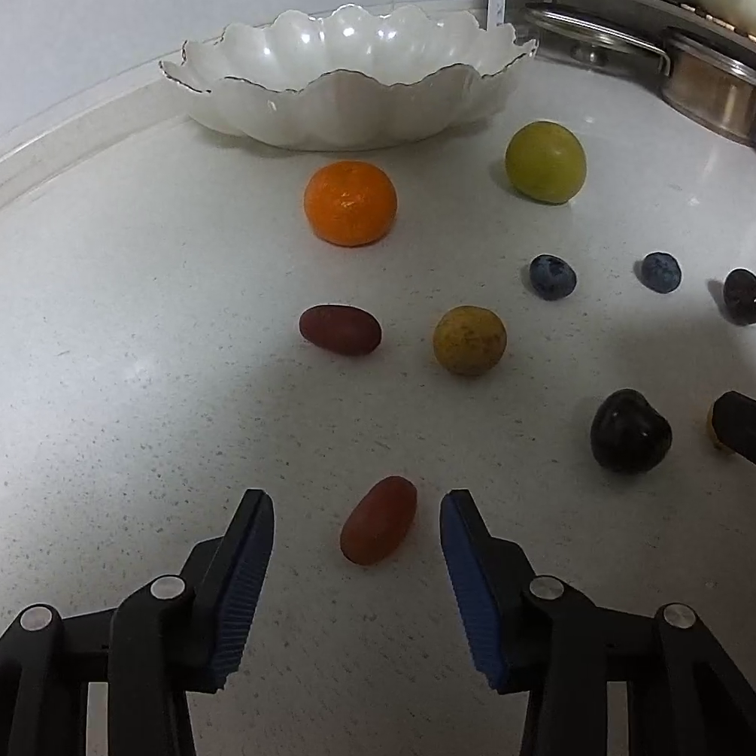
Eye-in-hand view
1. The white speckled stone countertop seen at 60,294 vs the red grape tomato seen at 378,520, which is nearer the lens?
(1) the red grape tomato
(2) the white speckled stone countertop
1
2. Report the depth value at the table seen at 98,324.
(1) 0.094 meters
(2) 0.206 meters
2
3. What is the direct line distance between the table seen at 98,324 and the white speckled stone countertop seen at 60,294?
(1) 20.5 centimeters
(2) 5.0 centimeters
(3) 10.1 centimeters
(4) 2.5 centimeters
2
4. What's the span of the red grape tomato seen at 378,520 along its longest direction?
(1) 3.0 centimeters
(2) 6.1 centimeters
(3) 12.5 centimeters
1
